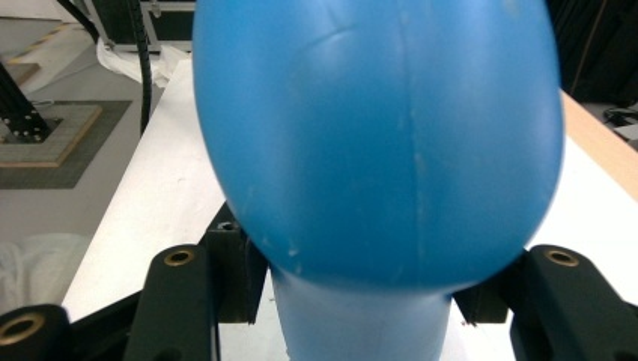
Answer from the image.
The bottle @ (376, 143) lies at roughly 4.5 centimetres from the camera.
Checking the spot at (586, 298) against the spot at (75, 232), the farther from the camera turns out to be the spot at (75, 232).
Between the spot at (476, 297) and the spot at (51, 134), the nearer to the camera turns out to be the spot at (476, 297).
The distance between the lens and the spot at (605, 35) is 172.4 centimetres.
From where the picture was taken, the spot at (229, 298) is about 7.7 centimetres away.
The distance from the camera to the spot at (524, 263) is 6.8 centimetres.
